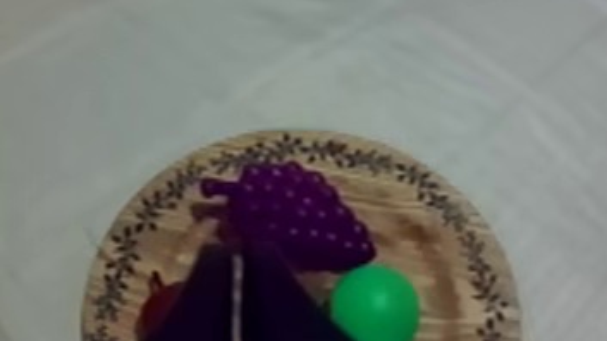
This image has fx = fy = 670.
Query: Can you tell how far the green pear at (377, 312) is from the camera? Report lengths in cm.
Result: around 43.3 centimetres
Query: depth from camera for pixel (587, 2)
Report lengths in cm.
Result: around 77.2 centimetres
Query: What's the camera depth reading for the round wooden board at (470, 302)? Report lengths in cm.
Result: around 49.9 centimetres
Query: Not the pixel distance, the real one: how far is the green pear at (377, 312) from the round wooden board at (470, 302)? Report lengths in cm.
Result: around 10.5 centimetres
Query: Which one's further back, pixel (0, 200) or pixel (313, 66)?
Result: pixel (313, 66)
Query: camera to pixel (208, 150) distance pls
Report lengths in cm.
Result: around 56.1 centimetres
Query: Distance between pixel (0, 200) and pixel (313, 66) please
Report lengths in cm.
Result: around 32.2 centimetres
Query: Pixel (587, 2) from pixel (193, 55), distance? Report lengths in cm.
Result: around 49.9 centimetres
